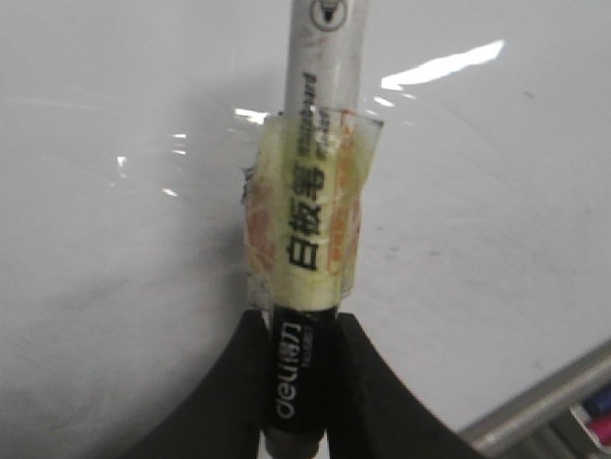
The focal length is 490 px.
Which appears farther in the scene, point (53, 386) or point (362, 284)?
point (362, 284)

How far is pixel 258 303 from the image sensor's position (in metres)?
0.116

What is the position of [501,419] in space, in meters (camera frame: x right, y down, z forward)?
(0.076, 0.074, 0.199)

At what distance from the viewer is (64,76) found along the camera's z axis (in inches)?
4.64

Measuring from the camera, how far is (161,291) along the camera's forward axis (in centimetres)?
13.7

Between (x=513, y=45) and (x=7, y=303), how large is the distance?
0.561 feet

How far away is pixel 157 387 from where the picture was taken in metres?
0.142

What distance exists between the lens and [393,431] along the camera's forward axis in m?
0.071

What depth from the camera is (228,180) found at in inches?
5.46

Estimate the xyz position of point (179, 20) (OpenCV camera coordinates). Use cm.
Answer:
(-3.2, -5.3, 12.5)

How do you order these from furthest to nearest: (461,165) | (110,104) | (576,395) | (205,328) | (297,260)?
(576,395)
(461,165)
(205,328)
(110,104)
(297,260)

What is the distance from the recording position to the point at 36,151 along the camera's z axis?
0.390 ft

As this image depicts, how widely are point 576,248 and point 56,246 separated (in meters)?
0.185

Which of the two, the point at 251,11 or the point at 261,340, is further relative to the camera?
the point at 251,11

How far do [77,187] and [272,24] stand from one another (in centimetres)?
6.7

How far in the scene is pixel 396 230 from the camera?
6.43 inches

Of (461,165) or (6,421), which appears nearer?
(6,421)

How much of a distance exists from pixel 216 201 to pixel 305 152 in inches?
2.06

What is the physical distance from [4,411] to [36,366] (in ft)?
0.044

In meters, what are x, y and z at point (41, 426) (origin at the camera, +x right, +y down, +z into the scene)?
(-0.069, 0.051, 0.132)

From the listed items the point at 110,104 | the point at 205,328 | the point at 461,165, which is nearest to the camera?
the point at 110,104

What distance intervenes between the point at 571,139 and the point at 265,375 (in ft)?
0.507

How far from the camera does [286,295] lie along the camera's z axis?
0.099m
